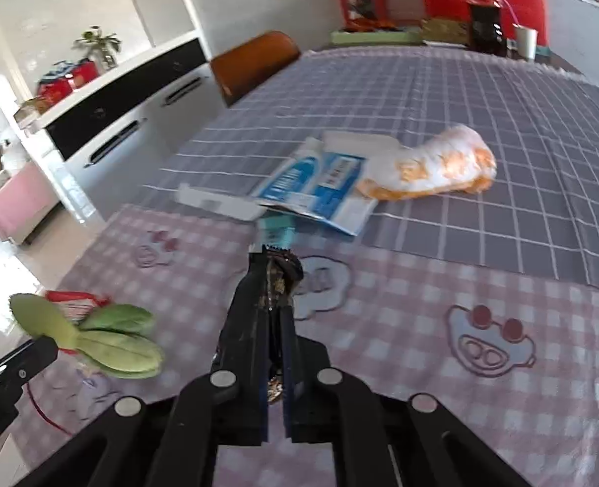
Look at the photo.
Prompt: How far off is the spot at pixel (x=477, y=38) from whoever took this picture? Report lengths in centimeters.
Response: 59.3

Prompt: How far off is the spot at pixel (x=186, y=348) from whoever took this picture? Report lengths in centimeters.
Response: 19.9

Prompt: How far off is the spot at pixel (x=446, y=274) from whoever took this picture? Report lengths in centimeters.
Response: 19.9

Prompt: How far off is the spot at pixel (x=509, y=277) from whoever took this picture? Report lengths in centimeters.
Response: 18.2

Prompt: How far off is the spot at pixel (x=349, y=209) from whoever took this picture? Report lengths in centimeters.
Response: 25.8

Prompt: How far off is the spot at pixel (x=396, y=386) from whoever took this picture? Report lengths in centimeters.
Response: 15.5

